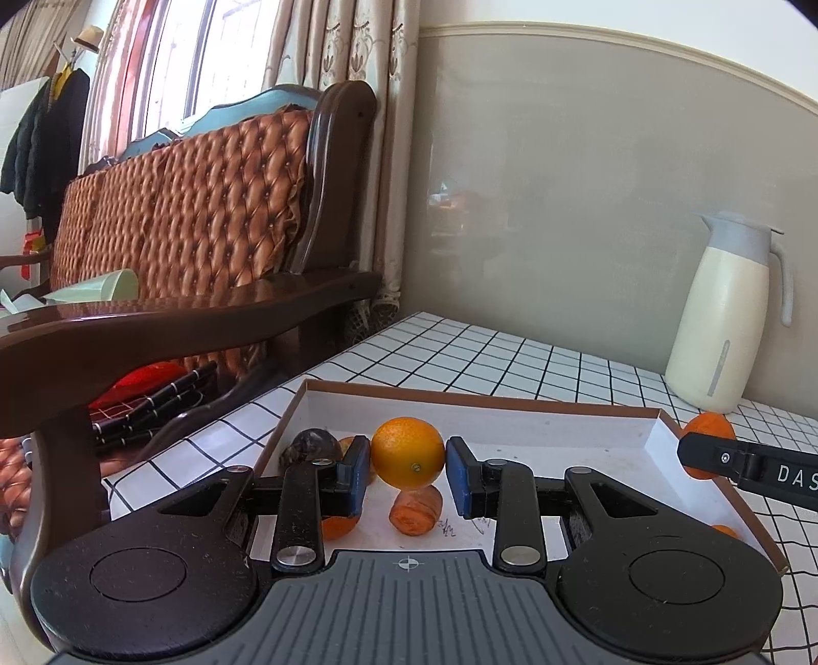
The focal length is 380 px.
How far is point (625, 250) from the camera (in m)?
0.512
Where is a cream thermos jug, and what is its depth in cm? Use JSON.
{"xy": [717, 342], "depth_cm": 37.0}
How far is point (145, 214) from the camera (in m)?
0.708
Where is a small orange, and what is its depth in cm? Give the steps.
Pixel: (407, 451)
Edge pixels: (407, 417), (407, 489)
Size in the image = 489 - 417 = 72 px
True size ≈ 2.9 cm
Depth = focal length × true size / size in the image = 380 × 2.9 / 72 = 15.3 cm
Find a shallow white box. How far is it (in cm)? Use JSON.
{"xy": [632, 444], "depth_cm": 30.8}
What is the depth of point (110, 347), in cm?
23.6
